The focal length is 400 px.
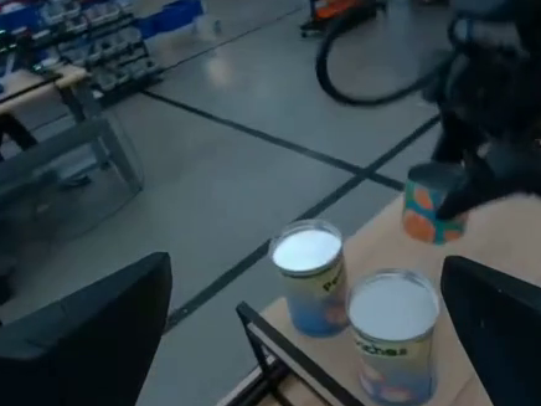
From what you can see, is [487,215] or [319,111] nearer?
[487,215]

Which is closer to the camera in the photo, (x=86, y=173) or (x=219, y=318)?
(x=219, y=318)

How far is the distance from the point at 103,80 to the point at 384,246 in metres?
4.477

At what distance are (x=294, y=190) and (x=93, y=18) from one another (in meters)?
3.165

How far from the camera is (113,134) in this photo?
2617 millimetres

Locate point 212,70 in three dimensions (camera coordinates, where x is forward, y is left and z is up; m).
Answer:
(4.548, 0.647, 1.494)

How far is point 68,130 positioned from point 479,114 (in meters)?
2.585

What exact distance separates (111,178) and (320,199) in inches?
66.98

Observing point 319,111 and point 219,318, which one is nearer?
point 219,318

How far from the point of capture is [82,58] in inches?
162.59

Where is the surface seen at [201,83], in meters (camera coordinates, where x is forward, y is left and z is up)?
(4.294, 0.729, 1.264)

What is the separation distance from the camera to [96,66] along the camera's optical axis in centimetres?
425.6

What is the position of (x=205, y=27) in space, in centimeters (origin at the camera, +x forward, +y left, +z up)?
(559.0, 89.9, 242.1)

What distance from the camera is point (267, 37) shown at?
5080 millimetres

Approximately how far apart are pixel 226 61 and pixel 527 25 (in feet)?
15.446

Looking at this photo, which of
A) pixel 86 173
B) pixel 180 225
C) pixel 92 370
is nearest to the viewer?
pixel 92 370

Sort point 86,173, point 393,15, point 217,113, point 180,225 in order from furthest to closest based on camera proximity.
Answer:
point 393,15, point 217,113, point 86,173, point 180,225

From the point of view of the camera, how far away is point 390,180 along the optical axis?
7.377 feet

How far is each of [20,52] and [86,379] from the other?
3853mm

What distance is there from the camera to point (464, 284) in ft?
0.316

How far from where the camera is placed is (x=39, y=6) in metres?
3.747

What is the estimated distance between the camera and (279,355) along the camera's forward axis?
0.387 m

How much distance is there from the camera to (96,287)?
0.079 m
